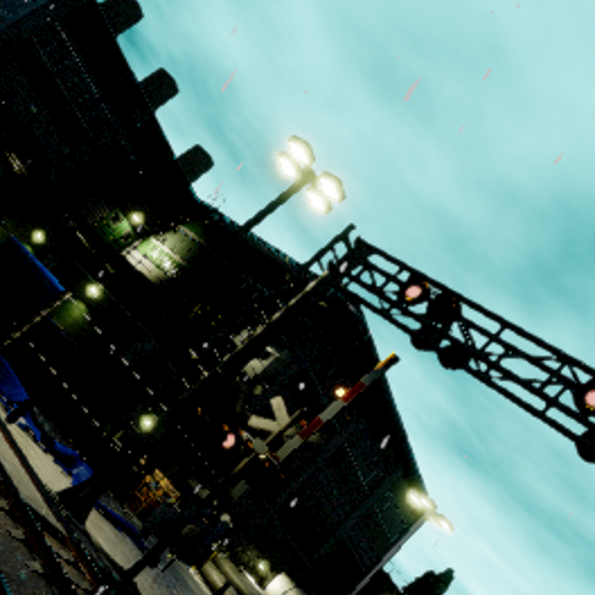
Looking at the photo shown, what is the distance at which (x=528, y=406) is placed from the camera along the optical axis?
14.0 m

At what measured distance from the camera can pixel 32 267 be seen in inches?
835

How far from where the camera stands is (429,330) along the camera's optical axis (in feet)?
53.3

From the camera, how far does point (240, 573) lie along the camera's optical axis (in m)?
39.5

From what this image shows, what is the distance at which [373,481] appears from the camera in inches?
1926

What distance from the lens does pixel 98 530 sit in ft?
56.2

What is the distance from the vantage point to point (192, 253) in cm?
4548

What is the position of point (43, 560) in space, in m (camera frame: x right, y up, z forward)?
(-3.62, -3.68, 10.45)

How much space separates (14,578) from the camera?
9386 millimetres

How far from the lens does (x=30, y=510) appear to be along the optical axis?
12.2 metres

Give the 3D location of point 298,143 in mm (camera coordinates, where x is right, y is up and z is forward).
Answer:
(1, 4072, 18472)

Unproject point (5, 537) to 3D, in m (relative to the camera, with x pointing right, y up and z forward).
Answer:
(-4.08, -3.29, 10.19)
